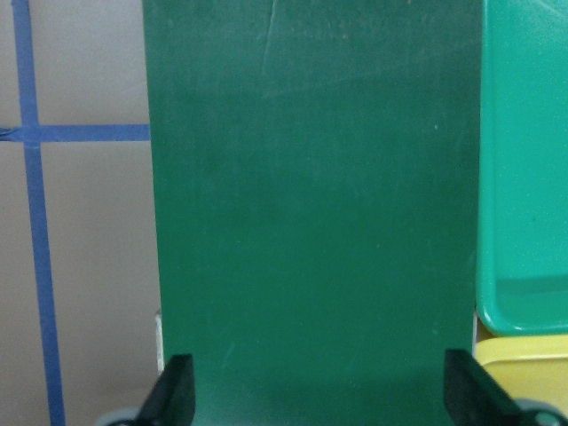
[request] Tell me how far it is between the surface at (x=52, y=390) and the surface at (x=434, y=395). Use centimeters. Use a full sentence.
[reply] The actual distance between the surface at (x=52, y=390) and the surface at (x=434, y=395) is close to 23.8 cm.
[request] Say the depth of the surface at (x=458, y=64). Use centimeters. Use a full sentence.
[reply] The distance from the camera to the surface at (x=458, y=64) is 18.5 cm.
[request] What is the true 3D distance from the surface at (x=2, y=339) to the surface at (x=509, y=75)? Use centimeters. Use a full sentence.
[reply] A string stretched from the surface at (x=2, y=339) to the surface at (x=509, y=75) would measure 36.3 cm.
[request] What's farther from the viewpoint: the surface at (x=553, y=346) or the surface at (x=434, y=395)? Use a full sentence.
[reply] Of the pair the surface at (x=553, y=346) and the surface at (x=434, y=395), the one farther out is the surface at (x=553, y=346).
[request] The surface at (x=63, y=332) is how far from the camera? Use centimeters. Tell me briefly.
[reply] The surface at (x=63, y=332) is at a depth of 26.6 cm.
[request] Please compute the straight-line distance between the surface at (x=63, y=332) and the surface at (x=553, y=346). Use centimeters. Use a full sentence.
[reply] The actual distance between the surface at (x=63, y=332) and the surface at (x=553, y=346) is close to 30.5 cm.
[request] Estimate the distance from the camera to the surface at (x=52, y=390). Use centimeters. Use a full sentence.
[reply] The image puts the surface at (x=52, y=390) at a depth of 27.0 cm.
